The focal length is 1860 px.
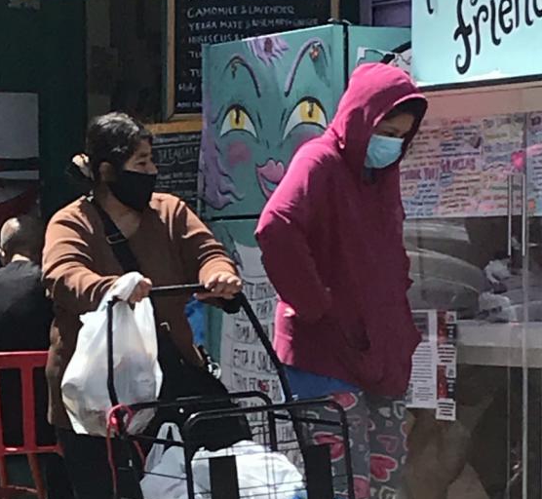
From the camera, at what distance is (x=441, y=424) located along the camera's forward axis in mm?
7092

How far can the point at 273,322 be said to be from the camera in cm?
751

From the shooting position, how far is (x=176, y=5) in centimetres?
865

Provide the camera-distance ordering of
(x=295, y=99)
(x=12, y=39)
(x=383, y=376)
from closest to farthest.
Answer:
(x=383, y=376) < (x=295, y=99) < (x=12, y=39)

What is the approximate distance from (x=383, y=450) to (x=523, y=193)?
121 centimetres

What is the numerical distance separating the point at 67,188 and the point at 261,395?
194 inches

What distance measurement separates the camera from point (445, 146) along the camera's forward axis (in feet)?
23.4

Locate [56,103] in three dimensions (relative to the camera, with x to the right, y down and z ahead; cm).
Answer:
(-124, -84, 1076)

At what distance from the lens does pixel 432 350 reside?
7.01 metres

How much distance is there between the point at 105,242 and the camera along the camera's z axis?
6.03 metres

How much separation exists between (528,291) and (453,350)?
36 cm

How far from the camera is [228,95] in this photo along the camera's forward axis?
7688mm

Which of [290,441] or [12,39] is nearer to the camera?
[290,441]

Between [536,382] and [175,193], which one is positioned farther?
[175,193]

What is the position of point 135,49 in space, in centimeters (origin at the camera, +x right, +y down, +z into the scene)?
(-77, -114, 1070)

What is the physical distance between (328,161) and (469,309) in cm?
125

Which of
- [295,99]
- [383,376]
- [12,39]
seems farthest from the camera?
[12,39]

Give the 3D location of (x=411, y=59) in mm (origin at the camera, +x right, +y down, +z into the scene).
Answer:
(528, -711, 7010)

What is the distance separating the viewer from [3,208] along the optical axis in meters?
10.5

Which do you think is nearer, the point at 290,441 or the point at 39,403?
the point at 290,441

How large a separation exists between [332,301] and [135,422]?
2.70ft

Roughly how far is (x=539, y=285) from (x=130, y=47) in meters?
4.46

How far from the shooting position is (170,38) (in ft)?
28.2
